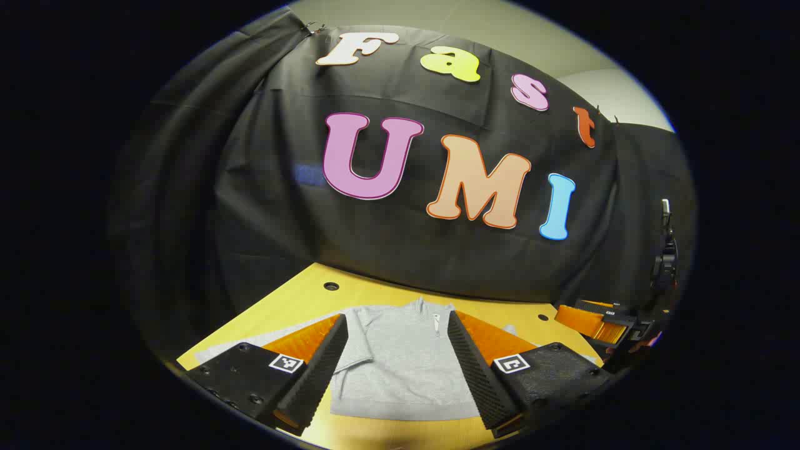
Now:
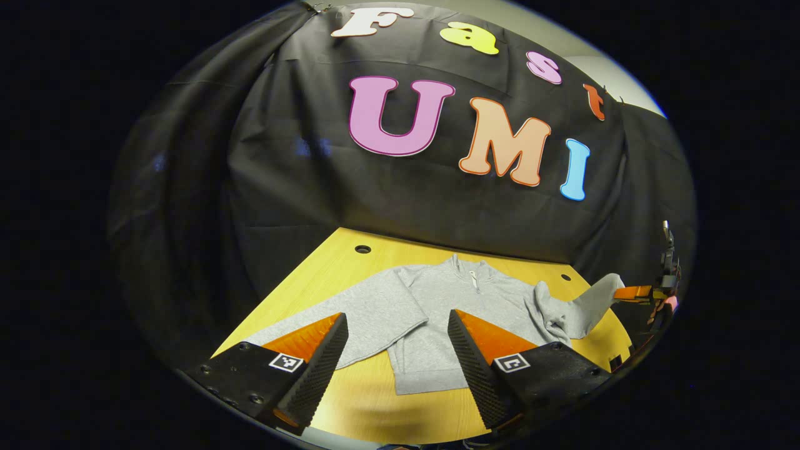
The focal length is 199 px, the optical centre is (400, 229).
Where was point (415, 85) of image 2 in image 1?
[385, 123]
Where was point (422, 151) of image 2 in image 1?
[389, 195]
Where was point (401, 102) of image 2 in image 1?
[371, 142]
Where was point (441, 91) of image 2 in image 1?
[410, 130]
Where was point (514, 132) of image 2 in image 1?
[488, 172]
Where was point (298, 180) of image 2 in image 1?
[276, 215]
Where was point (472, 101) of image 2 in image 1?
[444, 139]
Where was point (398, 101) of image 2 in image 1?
[368, 141]
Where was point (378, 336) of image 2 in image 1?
hidden
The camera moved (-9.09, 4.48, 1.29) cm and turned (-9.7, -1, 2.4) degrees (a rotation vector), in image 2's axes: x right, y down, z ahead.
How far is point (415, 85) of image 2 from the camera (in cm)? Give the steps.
Same point in image 1: (385, 123)
Lens distortion: too large to triangulate
Depth: about 45.2 cm
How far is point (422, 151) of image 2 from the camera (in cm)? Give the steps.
Same point in image 1: (389, 195)
Lens distortion: too large to triangulate
Depth: about 55.2 cm
